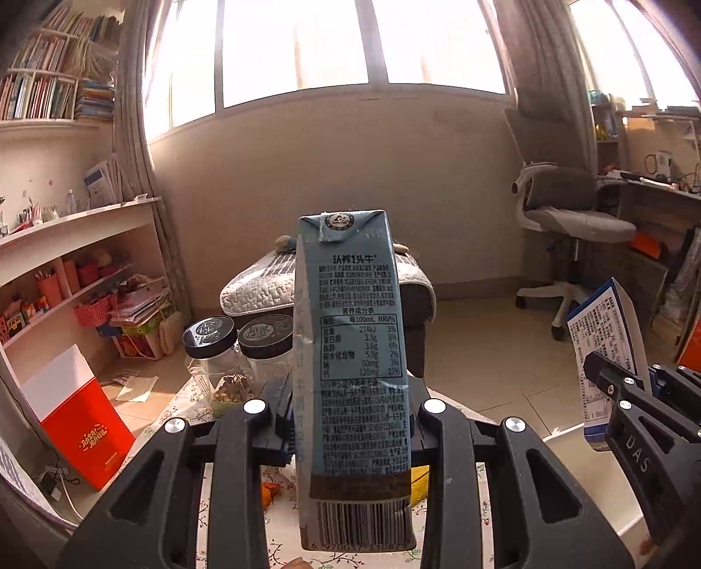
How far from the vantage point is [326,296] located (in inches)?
3.20

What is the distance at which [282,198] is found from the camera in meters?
1.153

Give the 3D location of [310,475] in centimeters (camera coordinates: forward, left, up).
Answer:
(6.3, 1.0, -5.3)

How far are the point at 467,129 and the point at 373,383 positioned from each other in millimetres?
1365

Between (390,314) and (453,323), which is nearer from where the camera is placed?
(390,314)

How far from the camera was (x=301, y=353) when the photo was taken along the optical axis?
3.01 inches

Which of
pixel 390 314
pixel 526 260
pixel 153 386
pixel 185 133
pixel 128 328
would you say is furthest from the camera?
pixel 526 260

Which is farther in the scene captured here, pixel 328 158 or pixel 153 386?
pixel 328 158

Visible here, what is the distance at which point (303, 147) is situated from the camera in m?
1.072

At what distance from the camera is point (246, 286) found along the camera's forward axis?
2.283 feet

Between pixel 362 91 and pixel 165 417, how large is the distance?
4.430 feet

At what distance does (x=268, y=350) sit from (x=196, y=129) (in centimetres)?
126.1

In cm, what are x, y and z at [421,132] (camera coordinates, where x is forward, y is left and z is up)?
(104.5, -34.5, 71.2)

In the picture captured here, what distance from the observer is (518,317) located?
1048mm

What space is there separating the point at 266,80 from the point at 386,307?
55.07 inches

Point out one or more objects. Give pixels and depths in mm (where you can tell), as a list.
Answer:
- red box [83,433]
- tall blue milk carton [353,350]: 75 mm

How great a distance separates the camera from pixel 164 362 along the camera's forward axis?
1.016 m

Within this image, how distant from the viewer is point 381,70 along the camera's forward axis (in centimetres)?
93.7
